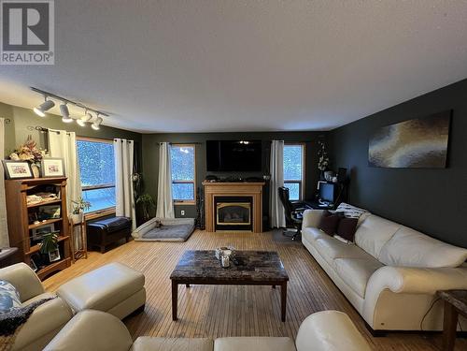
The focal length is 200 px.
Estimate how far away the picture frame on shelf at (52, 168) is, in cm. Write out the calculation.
Endpoints: (40, 167), (64, 167)
Actual span ≈ 34.6 cm
Span in the image = 64 - 40 = 24 px
Depth = focal length · actual span / span in the image = 200 · 34.6 / 24 = 288.3 cm
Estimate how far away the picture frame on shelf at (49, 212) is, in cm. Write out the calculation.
Endpoints: (38, 213), (61, 211)
Actual span ≈ 34.7 cm
Span in the image = √((61 - 38)² + (213 - 211)²) = 23 px
Depth = focal length · actual span / span in the image = 200 · 34.7 / 23 = 301.7 cm
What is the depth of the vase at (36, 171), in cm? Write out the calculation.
Endpoints: (34, 163), (37, 178)
Actual span ≈ 21.5 cm
Span in the image = √((37 - 34)² + (178 - 163)²) = 15 px
Depth = focal length · actual span / span in the image = 200 · 21.5 / 15 = 286.7 cm
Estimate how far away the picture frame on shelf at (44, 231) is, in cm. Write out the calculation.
Endpoints: (30, 236), (54, 226)
Actual span ≈ 38.0 cm
Span in the image = √((54 - 30)² + (236 - 226)²) = 26 px
Depth = focal length · actual span / span in the image = 200 · 38.0 / 26 = 292.3 cm
